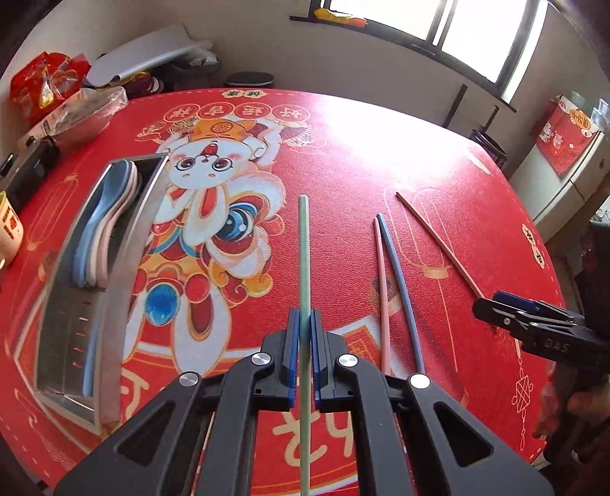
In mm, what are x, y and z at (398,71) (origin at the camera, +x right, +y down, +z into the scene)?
(504, -963, 890)

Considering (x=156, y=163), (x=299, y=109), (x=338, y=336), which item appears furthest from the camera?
(x=299, y=109)

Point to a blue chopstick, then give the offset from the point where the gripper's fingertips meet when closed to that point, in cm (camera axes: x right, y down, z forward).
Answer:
[400,289], offset (9.6, 0.1, 8.5)

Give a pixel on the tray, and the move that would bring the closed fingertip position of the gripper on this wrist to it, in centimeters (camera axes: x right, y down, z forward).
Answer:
[126, 244], offset (-14.8, -4.3, 2.6)

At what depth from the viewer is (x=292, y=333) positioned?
0.315 ft

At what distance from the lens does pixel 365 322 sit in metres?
0.20

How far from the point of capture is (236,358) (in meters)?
0.17

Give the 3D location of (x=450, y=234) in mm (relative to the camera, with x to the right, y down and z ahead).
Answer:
(203, -27, 277)

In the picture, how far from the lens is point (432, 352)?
187 mm

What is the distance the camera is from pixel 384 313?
0.20m

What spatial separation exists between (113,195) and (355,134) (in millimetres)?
383

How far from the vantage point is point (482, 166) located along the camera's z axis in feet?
1.45

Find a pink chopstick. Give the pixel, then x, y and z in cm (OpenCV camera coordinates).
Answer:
(382, 289), at (7.5, 3.4, 21.1)

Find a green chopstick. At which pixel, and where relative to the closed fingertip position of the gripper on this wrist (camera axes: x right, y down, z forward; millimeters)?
(304, 244), offset (1, -40, 9)

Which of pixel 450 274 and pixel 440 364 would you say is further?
pixel 450 274

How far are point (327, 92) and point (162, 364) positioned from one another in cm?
131.4

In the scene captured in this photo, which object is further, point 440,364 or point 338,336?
point 440,364

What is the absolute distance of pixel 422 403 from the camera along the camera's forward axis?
0.172ft

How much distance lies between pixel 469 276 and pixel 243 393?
28.2cm

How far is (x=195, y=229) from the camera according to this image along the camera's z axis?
0.22 metres

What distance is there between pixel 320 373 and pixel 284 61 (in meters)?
1.27
